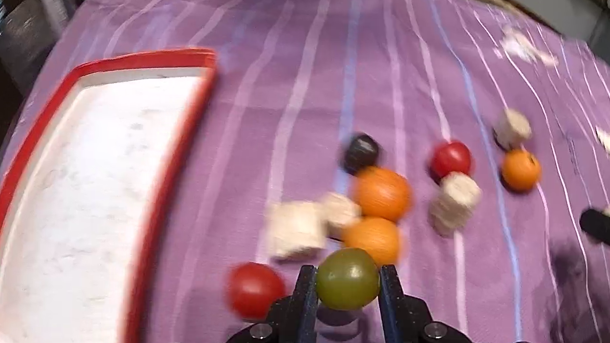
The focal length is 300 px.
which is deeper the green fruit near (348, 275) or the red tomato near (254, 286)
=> I think the red tomato.
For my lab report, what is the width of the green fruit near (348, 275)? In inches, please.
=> Maybe 0.9 inches.
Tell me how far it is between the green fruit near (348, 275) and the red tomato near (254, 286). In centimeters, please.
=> They're about 5.4 centimeters apart.
